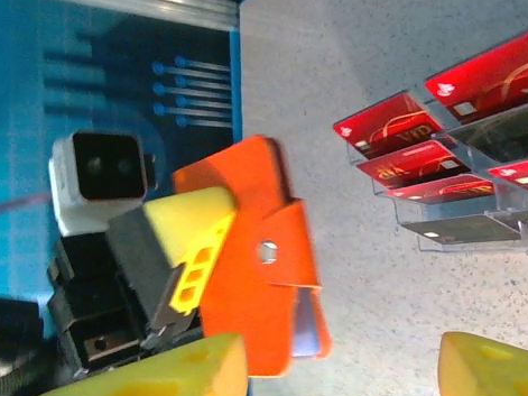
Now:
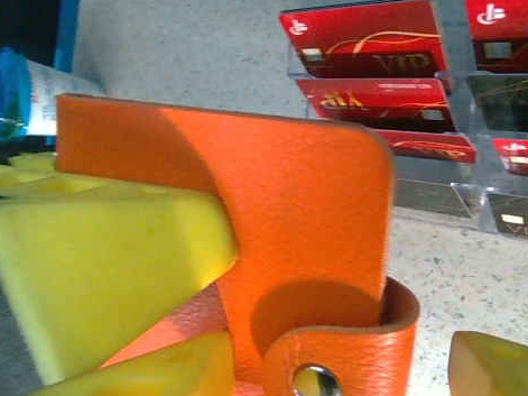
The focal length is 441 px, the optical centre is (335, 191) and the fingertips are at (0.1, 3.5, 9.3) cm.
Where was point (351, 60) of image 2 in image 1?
[386, 141]
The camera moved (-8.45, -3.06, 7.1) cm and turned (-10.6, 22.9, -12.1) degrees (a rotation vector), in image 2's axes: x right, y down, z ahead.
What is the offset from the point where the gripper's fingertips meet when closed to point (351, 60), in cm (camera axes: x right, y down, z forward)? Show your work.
Match in image 1: (386, 141)
Lens distortion: small
With the camera's turn undone = (386, 141) rotated by (10.6, -22.9, 12.1) degrees = (225, 46)
Shift in x = 225 - 351 = -126 px
Pixels from centre = 225 - 335 = -110 px
Depth = (focal length * move right - pixels from centre * move ahead) / shift = (441 * (-8.45) - (-110) * 7.1) / (-126) = (-3726.45 - (-781)) / (-126) = -2945.45 / (-126) = 23.4 cm
Right of the camera = (x - centre x) * depth / focal length = (351 - 335) * 23.4 / 441 = 0.8 cm
Down from the camera = (y - centre y) * depth / focal length = (60 - 191) * 23.4 / 441 = -7.0 cm
Offset = (right, down, depth) - fingertips = (0.8, -7.0, 23.4) - (0.1, 3.5, 9.3) = (0.7, -10.5, 14.1) cm
Would closing now pinch that exact spot? no
